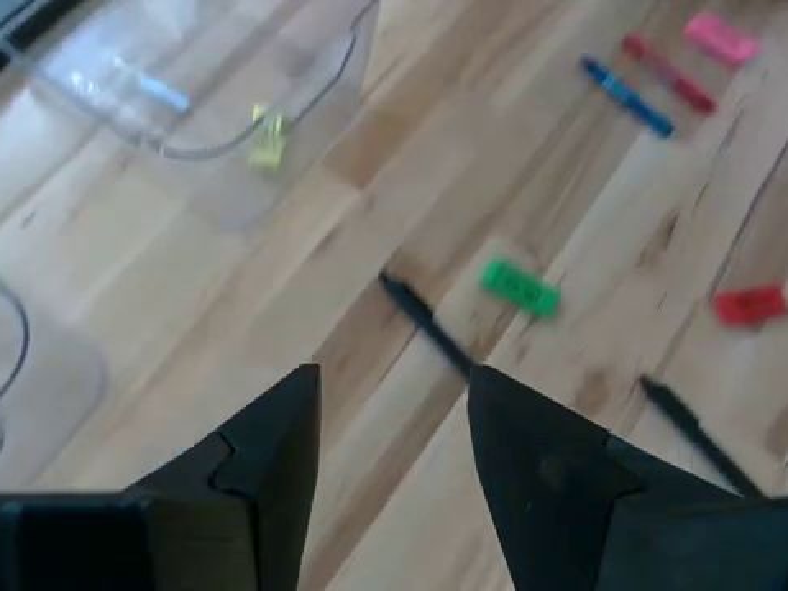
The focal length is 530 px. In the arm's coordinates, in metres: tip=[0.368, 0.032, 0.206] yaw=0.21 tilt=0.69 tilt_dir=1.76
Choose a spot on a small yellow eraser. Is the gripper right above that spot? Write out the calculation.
Small yellow eraser: pixel (270, 146)
Going straight down, the gripper lands at: (369, 458)
Offset right in the picture ≈ -0.070 m
Offset up in the picture ≈ 0.214 m
Picture right, in the arm's axes = (cos(yaw), sin(yaw)) = (cos(0.21), sin(0.21)) = (0.978, 0.208)
Picture up, in the arm's axes = (-sin(yaw), cos(yaw)) = (-0.208, 0.978)
Move = offset right × picture right + offset up × picture up = -0.070 × (0.978, 0.208) + 0.214 × (-0.208, 0.978) = (-0.113, 0.195) m
New position = tip + move = (0.368, 0.032) + (-0.113, 0.195) = (0.255, 0.227) m
Distance to move = √((-0.113)² + 0.195²) = 0.225 m
Lined up (within 0.02 m)? 0.225 ≥ 0.02, so no
